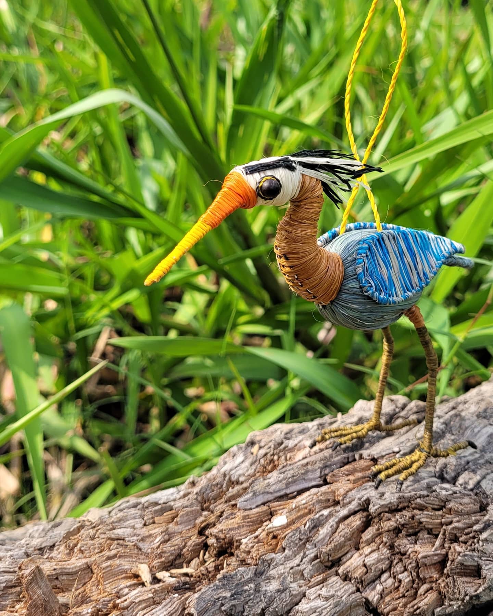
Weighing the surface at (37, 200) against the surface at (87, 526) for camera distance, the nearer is the surface at (87, 526).
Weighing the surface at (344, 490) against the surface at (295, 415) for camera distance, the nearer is the surface at (344, 490).
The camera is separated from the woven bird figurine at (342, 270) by 10.4 inches.
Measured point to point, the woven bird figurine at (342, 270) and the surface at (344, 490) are 2.9 inches apart.
